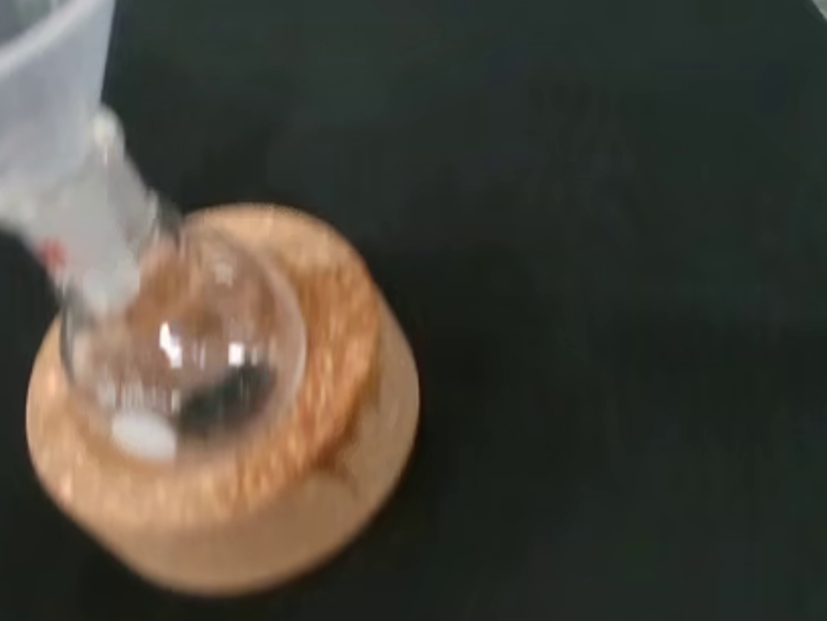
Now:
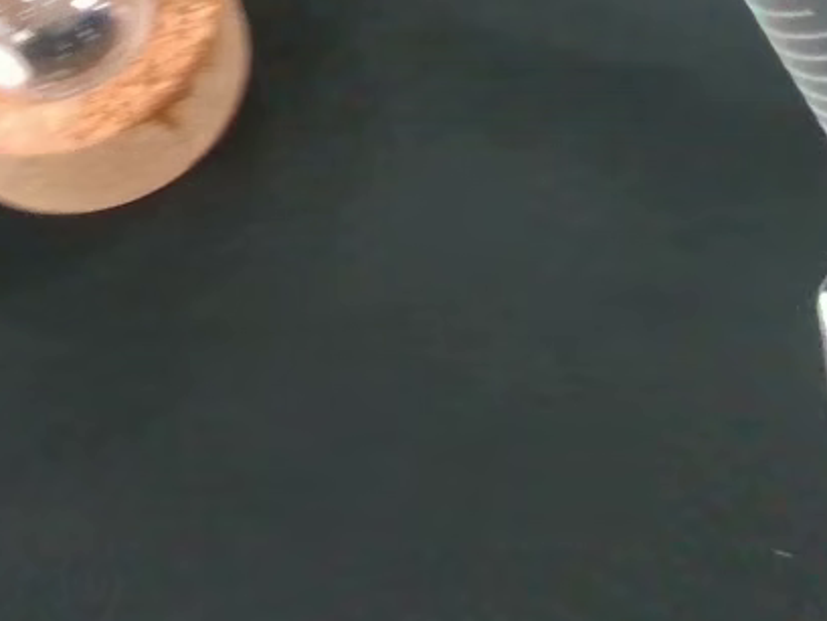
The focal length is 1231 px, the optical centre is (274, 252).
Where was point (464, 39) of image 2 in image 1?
[659, 335]
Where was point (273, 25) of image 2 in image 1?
[441, 349]
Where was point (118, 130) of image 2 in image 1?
[280, 488]
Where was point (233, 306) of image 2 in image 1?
out of view
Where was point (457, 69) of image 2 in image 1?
[659, 370]
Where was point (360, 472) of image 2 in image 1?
out of view
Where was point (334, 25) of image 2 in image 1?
[508, 340]
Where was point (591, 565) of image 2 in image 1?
out of view
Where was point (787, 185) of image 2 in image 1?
out of view
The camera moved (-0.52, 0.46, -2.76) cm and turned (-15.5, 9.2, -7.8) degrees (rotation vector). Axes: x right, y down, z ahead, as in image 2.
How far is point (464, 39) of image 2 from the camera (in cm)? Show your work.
Match in image 1: (659, 335)
Lens distortion: small
Corrected for the turn = (659, 335) rotated by (15.5, -9.2, 7.8) degrees = (462, 39)
Disparity in x = 462 - 464 = -2 px, too small to triangulate
Depth ≈ 28.9 cm
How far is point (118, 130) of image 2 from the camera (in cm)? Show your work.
Match in image 1: (280, 488)
Lens distortion: small
Corrected for the turn = (280, 488) rotated by (15.5, -9.2, 7.8) degrees = (72, 138)
Disparity in x = 72 - 118 = -46 px
Pixels from centre = 72 - 274 = -202 px
Depth = (focal length * move right - pixels from centre * move ahead) / disparity = (1231 * (-0.52) - (-202) * (-2.76)) / (-46) = (-640.12 - 557.52) / (-46) = -1197.64 / (-46) = 26.0 cm
